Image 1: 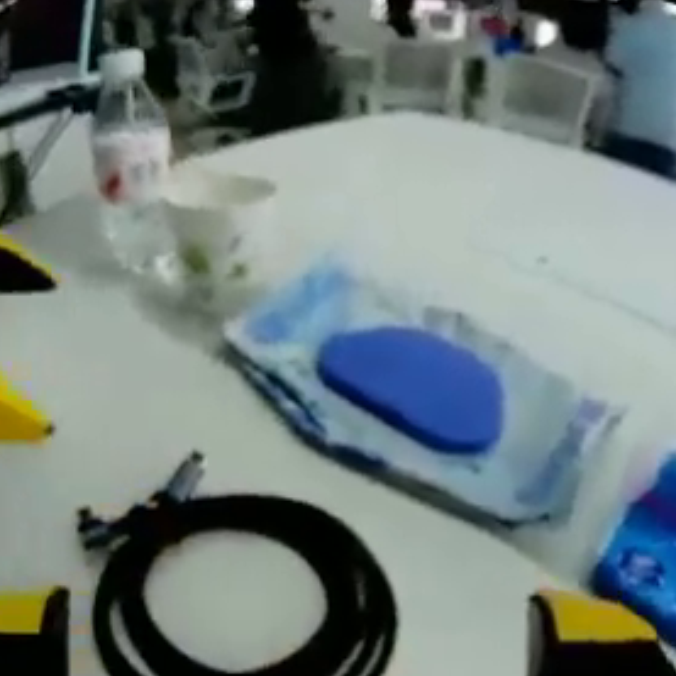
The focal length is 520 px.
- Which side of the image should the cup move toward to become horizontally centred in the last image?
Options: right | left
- right
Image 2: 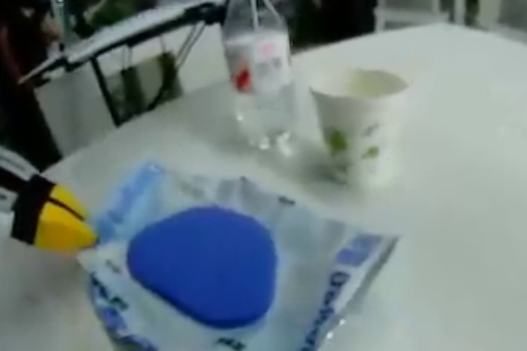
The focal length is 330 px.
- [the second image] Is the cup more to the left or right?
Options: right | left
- right
